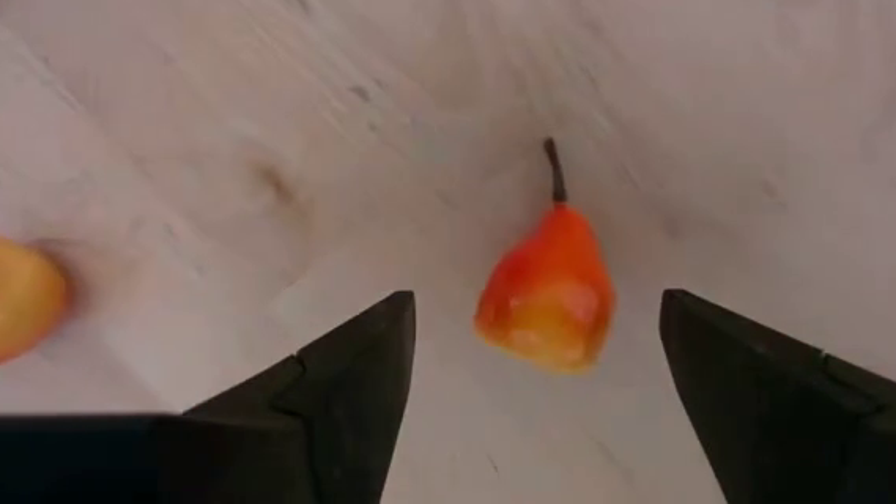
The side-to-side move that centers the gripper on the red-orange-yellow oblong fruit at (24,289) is 12.5 cm left.
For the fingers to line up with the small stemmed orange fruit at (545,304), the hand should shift 0.2 cm right.
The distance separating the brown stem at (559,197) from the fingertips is 3.1 cm.
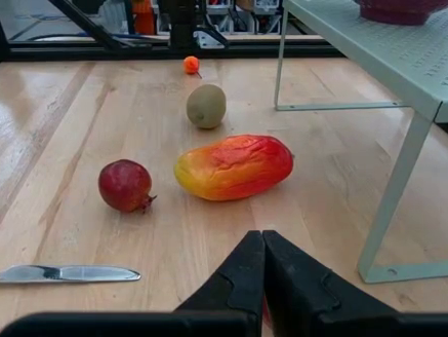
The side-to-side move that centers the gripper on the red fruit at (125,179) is 10.5 cm left.
